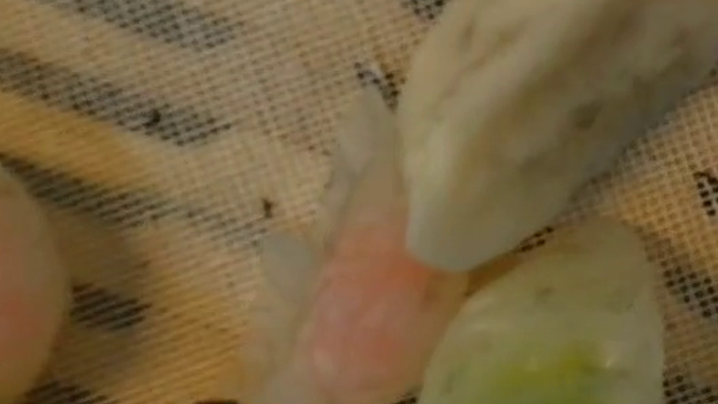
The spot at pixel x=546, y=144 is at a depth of 0.15m.
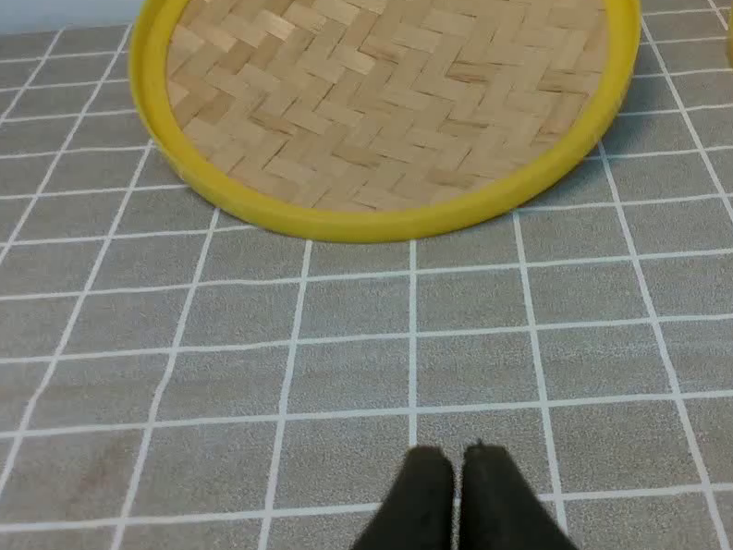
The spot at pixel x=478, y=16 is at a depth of 0.45m.
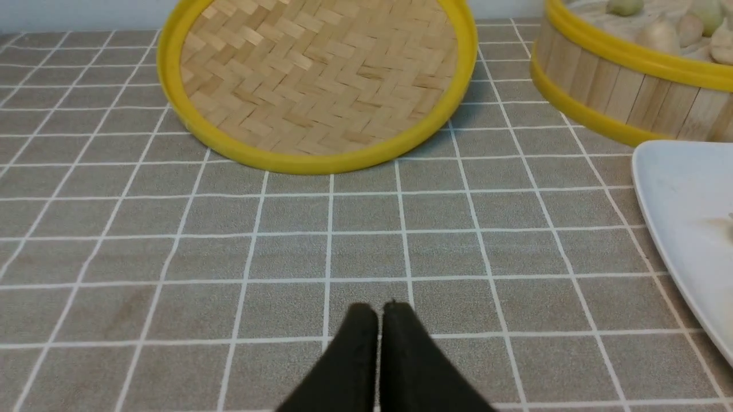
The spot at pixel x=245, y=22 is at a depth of 0.45m.
